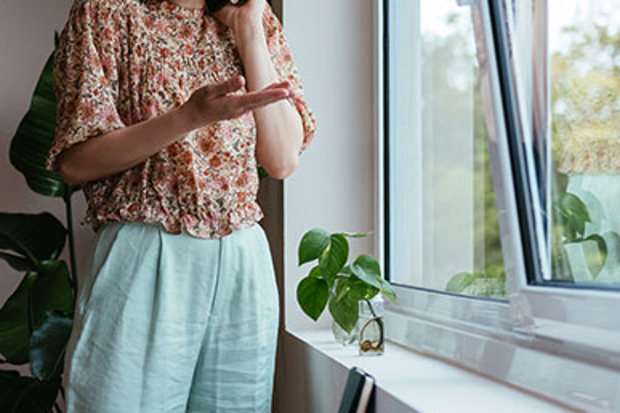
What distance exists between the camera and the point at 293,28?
280 centimetres

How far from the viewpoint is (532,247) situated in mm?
1733

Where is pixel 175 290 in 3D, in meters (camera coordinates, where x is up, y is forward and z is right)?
(-0.14, 1.90, -0.23)

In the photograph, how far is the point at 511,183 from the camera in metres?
1.76

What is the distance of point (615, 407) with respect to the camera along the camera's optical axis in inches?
49.7

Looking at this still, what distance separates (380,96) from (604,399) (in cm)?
157

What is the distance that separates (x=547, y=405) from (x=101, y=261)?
2.72ft

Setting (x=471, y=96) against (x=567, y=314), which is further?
(x=471, y=96)

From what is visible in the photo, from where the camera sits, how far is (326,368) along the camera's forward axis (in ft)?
7.20

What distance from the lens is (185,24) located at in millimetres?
2024

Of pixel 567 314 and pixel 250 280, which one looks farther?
pixel 250 280

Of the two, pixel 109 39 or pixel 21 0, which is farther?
pixel 21 0

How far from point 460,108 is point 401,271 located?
22.7 inches

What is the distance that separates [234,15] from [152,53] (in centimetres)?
17

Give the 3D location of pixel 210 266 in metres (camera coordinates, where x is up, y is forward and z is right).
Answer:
(-0.10, 1.93, -0.17)

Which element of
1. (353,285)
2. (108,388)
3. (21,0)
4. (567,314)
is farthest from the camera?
(21,0)

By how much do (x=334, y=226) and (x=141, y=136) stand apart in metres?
1.05

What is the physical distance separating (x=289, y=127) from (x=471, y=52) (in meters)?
0.37

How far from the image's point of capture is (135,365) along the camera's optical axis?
1.88m

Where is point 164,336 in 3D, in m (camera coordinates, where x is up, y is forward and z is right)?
(-0.22, 1.89, -0.25)

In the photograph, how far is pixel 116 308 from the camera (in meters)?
1.89

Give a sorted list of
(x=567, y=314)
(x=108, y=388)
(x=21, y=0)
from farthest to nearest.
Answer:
(x=21, y=0)
(x=108, y=388)
(x=567, y=314)

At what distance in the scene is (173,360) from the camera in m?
1.91
